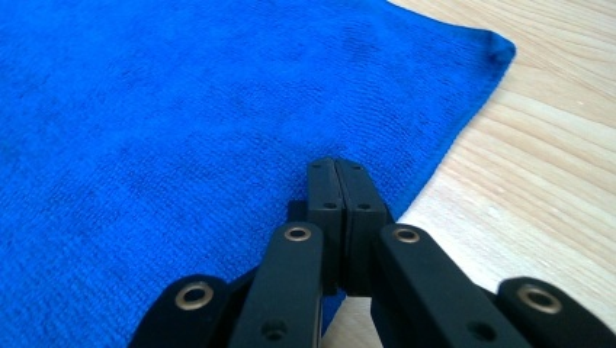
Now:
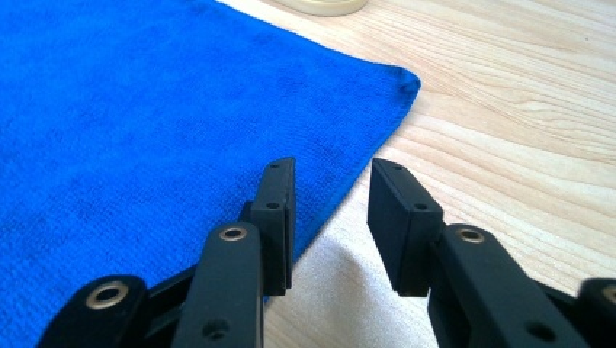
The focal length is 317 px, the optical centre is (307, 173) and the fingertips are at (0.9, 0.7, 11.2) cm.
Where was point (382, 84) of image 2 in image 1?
[463, 52]
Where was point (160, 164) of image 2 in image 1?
[217, 134]
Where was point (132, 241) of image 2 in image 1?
[191, 222]
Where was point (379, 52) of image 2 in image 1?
[453, 13]
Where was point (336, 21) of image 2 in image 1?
out of view
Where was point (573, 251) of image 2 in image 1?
out of view
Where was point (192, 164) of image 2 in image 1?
[254, 135]
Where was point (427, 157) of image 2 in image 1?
[514, 142]
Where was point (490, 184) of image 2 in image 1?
[588, 178]
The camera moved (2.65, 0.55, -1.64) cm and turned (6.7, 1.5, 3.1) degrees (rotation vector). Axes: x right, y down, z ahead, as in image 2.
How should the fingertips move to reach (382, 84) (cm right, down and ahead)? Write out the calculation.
Match in image 1: (463, 52)
Lens distortion: small
Corrected for the turn = (463, 52) rotated by (-6.7, -1.5, -3.1) degrees = (442, 86)
Disparity in x = 442 - 382 = 60 px
Pixels from centre = 442 - 307 = 135 px
Depth = (focal length * move right - pixels from centre * move ahead) / disparity = (317 * 2.65 - 135 * (-1.64)) / 60 = (840.05 - (-221.4)) / 60 = 1061.45 / 60 = 17.7 cm
Right of the camera = (x - centre x) * depth / focal length = (382 - 307) * 17.7 / 317 = 4.2 cm
Down from the camera = (y - centre y) * depth / focal length = (84 - 173) * 17.7 / 317 = -5.0 cm
From the fingertips = (right, down, depth) - fingertips = (4.2, -5.0, 17.7) - (0.9, 0.7, 11.2) = (3.3, -5.7, 6.5) cm
Between the fingers? no
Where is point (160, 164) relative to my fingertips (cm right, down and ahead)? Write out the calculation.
Match in image 1: (217, 134)
Lens distortion: small
Corrected for the turn = (217, 134) rotated by (-6.7, -1.5, -3.1) degrees = (208, 176)
Disparity in x = 208 - 160 = 48 px
Pixels from centre = 208 - 307 = -99 px
Depth = (focal length * move right - pixels from centre * move ahead) / disparity = (317 * 2.65 - (-99) * (-1.64)) / 48 = (840.05 - 162.36) / 48 = 677.69 / 48 = 14.1 cm
Right of the camera = (x - centre x) * depth / focal length = (160 - 307) * 14.1 / 317 = -6.5 cm
Down from the camera = (y - centre y) * depth / focal length = (164 - 173) * 14.1 / 317 = -0.4 cm
From the fingertips = (right, down, depth) - fingertips = (-6.5, -0.4, 14.1) - (0.9, 0.7, 11.2) = (-7.4, -1.1, 2.9) cm
Between the fingers? no
